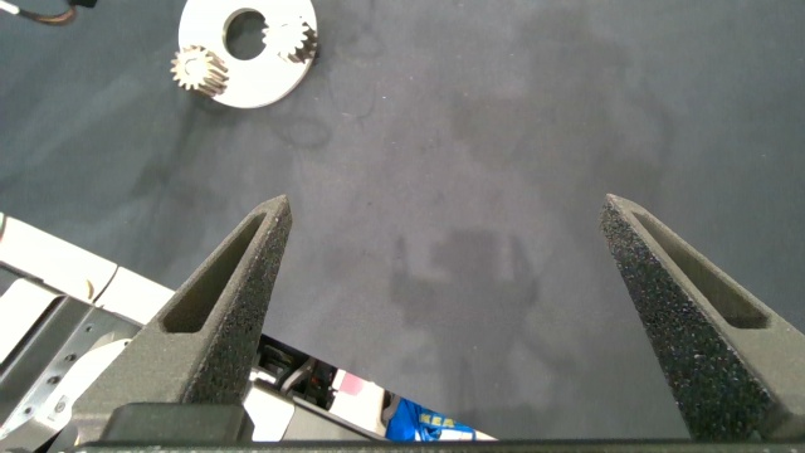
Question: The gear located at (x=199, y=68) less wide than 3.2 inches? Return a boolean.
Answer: true

